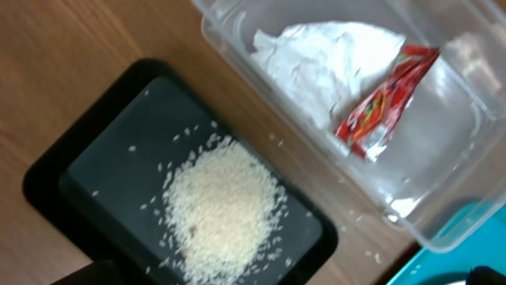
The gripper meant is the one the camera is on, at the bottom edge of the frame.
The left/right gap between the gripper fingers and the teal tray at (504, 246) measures 239 mm to the right.
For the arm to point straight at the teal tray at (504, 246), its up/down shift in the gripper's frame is 203 mm down.
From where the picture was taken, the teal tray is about 407 mm away.
